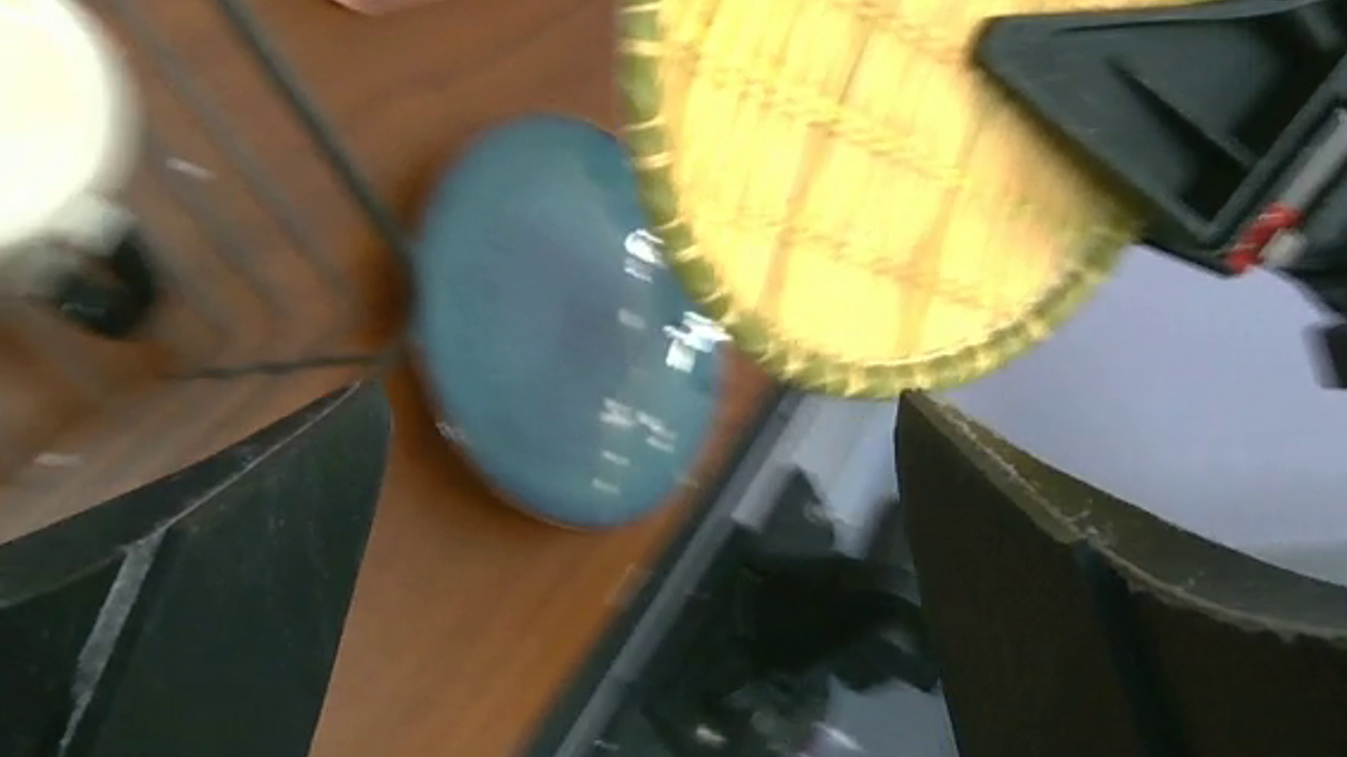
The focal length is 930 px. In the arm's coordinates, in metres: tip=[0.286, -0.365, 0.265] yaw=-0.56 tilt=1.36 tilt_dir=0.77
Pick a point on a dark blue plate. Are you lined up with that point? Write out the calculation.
Dark blue plate: pixel (569, 363)
Where the gripper would land if lowered straight down: (63, 529)
Gap right in the image ≈ 0.205 m
Gap up in the image ≈ 0.101 m
Image right, in the arm's axes = (cos(yaw), sin(yaw)) = (cos(-0.56), sin(-0.56)) = (0.847, -0.531)
Image up, in the arm's axes = (-sin(yaw), cos(yaw)) = (0.531, 0.847)
Move = gap right × image right + gap up × image up = 0.205 × (0.847, -0.531) + 0.101 × (0.531, 0.847) = (0.227, -0.023) m
Goal = tip + move = (0.286, -0.365) + (0.227, -0.023) = (0.513, -0.388) m
Distance to move = √(0.227² + (-0.023)²) = 0.228 m
Lined up (within 0.02 m)? 0.228 ≥ 0.02, so no
